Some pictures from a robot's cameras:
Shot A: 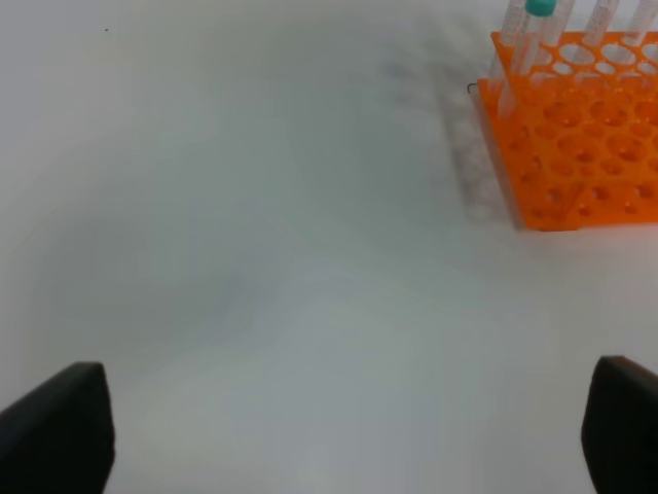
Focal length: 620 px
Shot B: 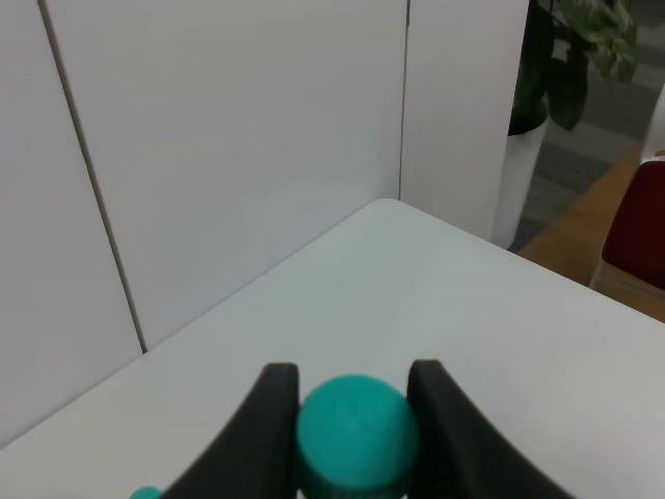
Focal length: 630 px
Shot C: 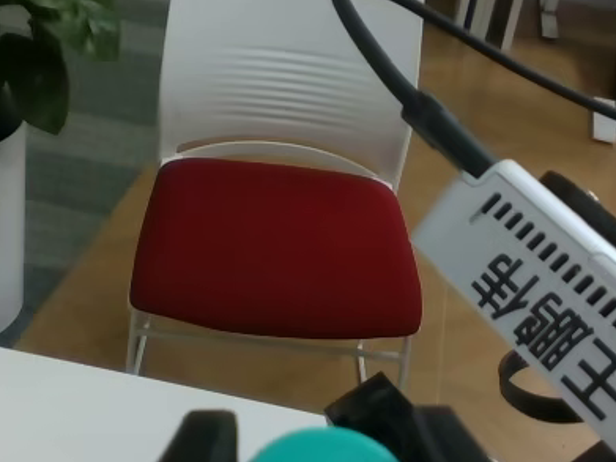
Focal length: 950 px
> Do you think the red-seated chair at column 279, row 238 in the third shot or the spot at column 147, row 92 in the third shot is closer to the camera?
the red-seated chair at column 279, row 238 in the third shot
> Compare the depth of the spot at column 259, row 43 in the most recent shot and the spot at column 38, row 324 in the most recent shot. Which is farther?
the spot at column 38, row 324 in the most recent shot
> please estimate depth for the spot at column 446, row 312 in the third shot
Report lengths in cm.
189.8 cm
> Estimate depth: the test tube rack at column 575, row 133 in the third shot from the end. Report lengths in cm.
46.5 cm
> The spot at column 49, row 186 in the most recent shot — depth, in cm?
204.9 cm
